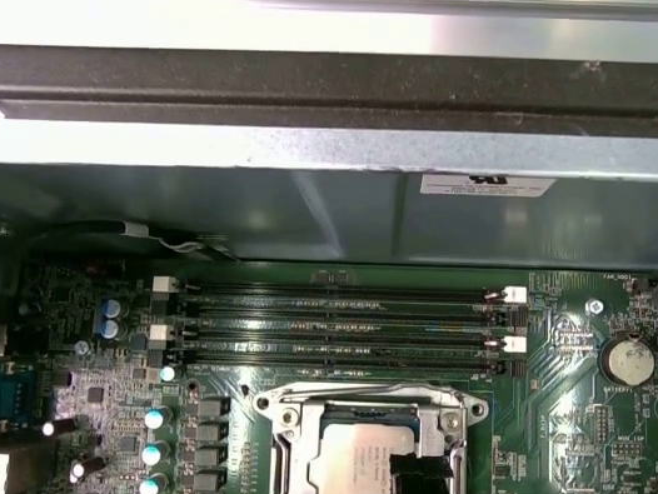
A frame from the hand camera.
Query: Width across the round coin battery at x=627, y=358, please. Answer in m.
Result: 0.024 m.
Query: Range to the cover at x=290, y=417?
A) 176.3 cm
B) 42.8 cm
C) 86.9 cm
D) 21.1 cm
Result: D
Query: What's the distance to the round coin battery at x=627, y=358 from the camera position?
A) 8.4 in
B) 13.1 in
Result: A
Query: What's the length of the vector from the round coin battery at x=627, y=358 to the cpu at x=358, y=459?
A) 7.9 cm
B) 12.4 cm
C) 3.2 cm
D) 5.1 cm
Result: B
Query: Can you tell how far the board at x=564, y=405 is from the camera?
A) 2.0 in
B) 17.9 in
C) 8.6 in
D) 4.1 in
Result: C
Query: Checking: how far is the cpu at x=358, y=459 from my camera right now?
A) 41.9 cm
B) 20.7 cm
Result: B
